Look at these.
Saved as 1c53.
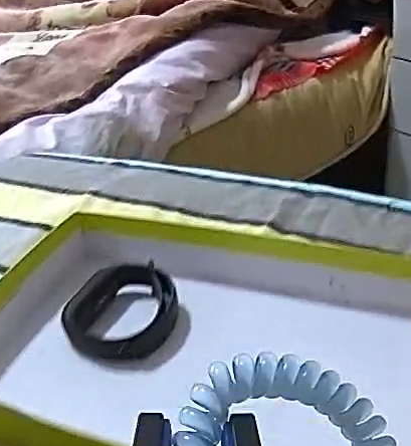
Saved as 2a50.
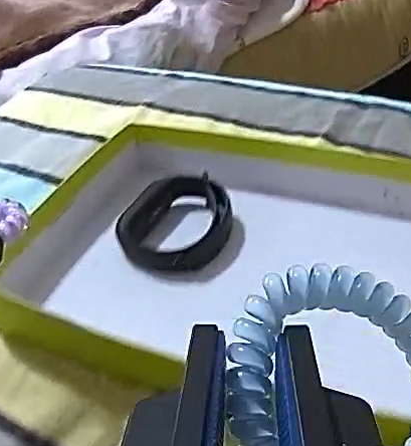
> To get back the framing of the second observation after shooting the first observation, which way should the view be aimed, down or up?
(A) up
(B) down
(B) down
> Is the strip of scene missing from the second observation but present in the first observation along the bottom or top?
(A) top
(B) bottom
(A) top
